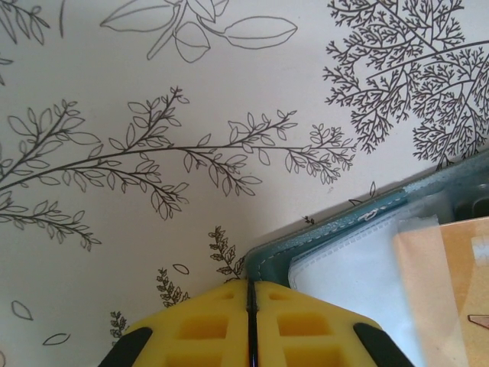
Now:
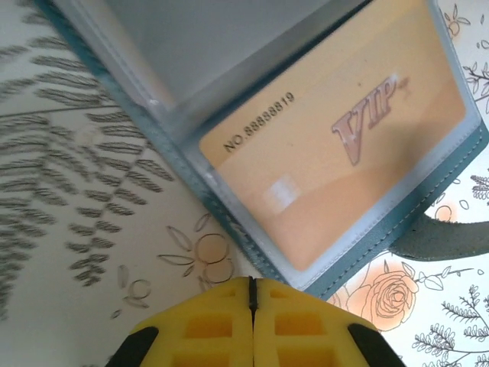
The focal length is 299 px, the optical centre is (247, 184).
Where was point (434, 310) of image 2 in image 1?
out of view
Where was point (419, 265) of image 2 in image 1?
out of view
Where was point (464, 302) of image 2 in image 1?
out of view
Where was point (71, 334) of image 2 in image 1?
out of view
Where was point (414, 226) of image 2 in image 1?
out of view
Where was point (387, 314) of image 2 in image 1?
out of view
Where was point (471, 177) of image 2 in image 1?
out of view
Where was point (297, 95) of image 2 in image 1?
out of view
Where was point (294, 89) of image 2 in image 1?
out of view
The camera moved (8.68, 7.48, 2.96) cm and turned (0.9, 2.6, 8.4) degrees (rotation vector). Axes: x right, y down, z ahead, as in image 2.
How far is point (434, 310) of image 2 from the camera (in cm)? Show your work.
Match in image 1: out of view, so can't triangulate
Estimated depth ~ 12.9 cm
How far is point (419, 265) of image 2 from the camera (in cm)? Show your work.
Match in image 1: out of view, so can't triangulate
Estimated depth ~ 12.3 cm
